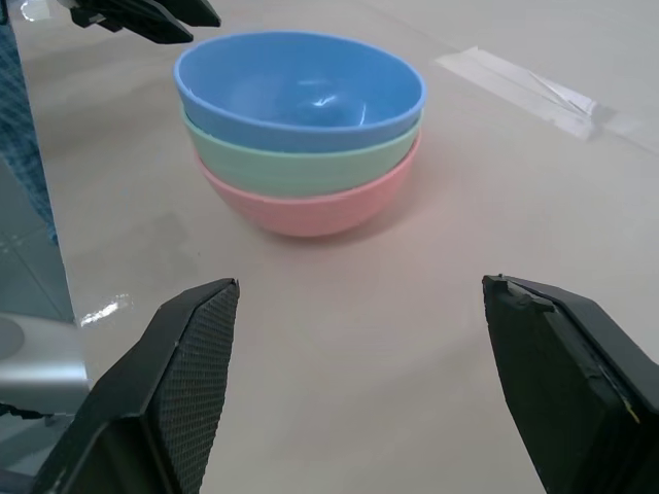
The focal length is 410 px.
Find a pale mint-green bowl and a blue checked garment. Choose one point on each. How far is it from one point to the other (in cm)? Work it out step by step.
Pale mint-green bowl: pixel (271, 174), depth ≈ 19.4 cm
Blue checked garment: pixel (24, 165), depth ≈ 91.4 cm
Difference across the image ≈ 67.3 cm
Depth difference = 91.4 - 19.4 = 72.0 cm
Total distance = √(difference across the image² + depth difference²) = √(67.3² + 72.0²) = 98.6 cm
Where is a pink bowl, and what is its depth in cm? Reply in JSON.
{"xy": [319, 215], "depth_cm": 21.1}
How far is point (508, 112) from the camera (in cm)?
34.0
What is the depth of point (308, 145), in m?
0.18
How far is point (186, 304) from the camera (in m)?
0.08
